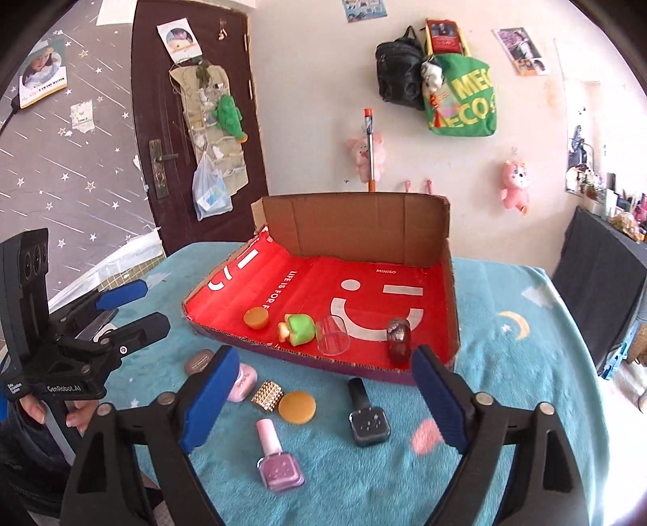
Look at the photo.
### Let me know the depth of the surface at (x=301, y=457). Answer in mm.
189 millimeters from the camera.

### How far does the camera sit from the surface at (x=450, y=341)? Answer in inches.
I'd estimate 9.3 inches.

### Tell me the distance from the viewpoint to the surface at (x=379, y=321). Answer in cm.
33.5 centimeters or so.

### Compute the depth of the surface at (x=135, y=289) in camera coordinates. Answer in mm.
That's 196 millimeters.

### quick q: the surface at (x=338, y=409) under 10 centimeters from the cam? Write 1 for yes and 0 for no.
0

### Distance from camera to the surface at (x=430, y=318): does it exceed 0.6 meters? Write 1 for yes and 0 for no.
0

